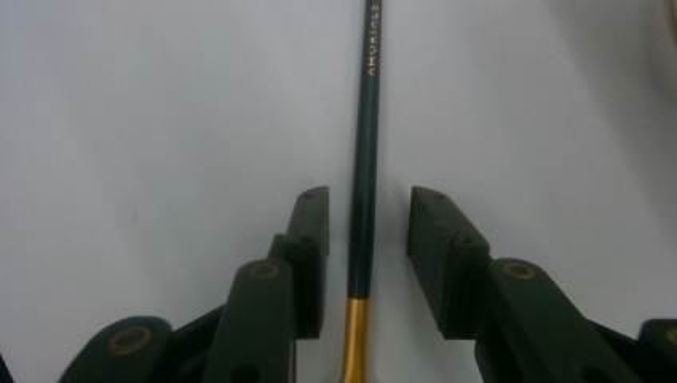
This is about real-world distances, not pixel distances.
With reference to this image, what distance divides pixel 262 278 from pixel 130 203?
8.2 cm

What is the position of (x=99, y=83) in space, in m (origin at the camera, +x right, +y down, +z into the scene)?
(-0.084, -0.038, 0.122)

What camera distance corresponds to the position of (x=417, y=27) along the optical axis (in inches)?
4.59

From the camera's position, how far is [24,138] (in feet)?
0.406

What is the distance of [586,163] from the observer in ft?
0.375

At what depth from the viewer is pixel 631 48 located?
0.113m

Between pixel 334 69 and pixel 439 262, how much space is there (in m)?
0.075

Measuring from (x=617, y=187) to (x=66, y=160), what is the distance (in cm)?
19.0

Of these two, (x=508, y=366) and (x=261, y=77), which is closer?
(x=508, y=366)

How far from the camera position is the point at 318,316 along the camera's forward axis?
76 mm

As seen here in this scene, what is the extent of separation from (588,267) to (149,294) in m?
0.150

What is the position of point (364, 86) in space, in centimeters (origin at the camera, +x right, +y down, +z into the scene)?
(0.9, -3.4, 11.3)

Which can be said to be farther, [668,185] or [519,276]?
[668,185]

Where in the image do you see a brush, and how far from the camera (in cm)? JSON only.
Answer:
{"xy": [364, 198], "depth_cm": 11.3}

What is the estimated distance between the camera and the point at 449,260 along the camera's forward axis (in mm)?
70

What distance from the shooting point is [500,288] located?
62 mm

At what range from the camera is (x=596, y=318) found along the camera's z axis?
0.374 feet

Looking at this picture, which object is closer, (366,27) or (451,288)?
(451,288)
